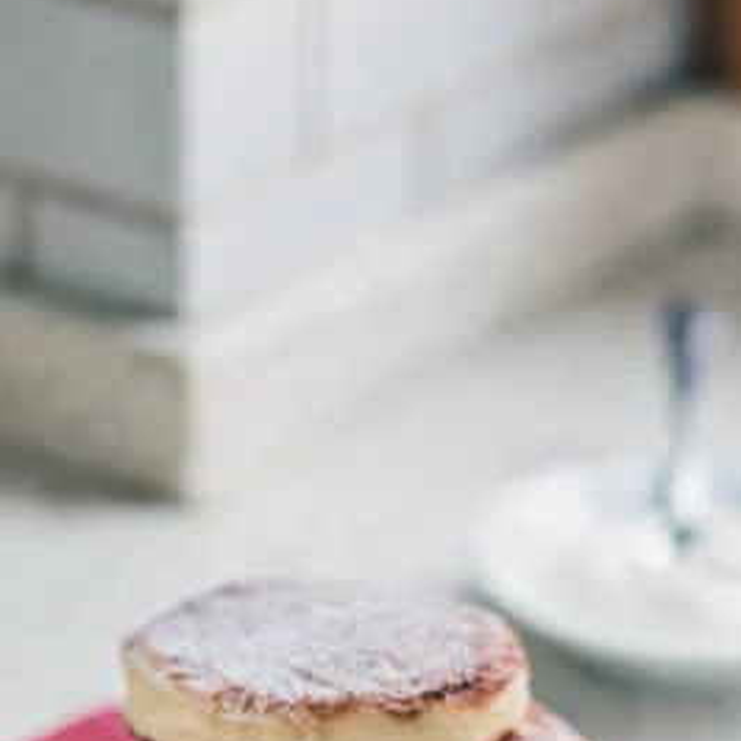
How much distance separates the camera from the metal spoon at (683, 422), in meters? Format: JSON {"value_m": 1.165}
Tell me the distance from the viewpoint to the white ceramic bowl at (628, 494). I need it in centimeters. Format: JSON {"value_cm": 119.2}
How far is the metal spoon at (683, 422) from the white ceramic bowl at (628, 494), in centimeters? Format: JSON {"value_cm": 3.6}
